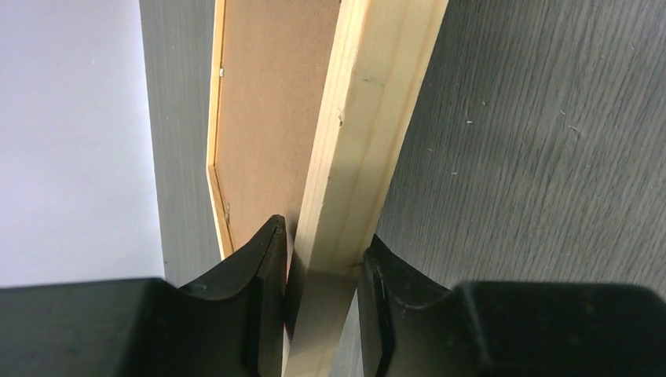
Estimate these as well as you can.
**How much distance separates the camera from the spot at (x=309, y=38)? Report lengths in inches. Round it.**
5

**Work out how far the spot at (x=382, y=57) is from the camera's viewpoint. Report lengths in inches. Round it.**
3

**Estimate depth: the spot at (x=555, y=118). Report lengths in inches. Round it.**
7

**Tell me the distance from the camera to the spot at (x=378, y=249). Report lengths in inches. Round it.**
4

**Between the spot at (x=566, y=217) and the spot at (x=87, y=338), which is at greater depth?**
spot at (x=566, y=217)

